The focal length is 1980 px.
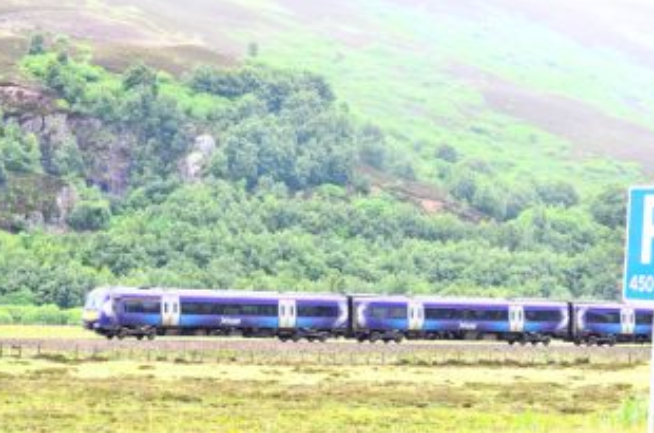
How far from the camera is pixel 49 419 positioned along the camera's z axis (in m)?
49.0

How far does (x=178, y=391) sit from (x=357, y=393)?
582 cm

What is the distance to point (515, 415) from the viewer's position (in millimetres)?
54051

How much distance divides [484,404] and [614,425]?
21.9 metres

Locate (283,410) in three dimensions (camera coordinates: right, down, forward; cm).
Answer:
(-119, 535, 5466)

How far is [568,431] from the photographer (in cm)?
3431

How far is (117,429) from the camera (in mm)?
45017

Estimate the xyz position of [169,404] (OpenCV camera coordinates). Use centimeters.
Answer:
(-449, 537, 5682)

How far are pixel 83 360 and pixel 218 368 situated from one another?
6.32 m

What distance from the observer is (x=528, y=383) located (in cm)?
7266

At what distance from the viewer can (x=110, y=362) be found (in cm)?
7808

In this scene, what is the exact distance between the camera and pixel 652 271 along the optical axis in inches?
1121

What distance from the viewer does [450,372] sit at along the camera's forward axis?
7900 cm

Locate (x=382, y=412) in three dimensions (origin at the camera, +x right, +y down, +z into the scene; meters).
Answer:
(1.53, 5.39, 54.32)

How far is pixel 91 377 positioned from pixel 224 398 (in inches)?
399

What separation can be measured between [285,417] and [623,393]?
63.1ft

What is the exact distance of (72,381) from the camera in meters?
66.2
